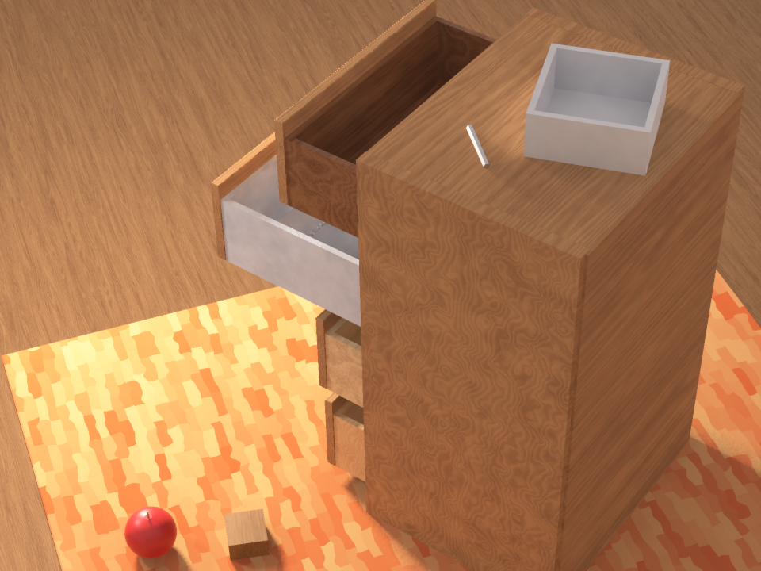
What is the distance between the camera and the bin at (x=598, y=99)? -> 195 cm
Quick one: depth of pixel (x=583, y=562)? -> 217 cm
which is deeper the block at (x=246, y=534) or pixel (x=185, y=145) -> pixel (x=185, y=145)
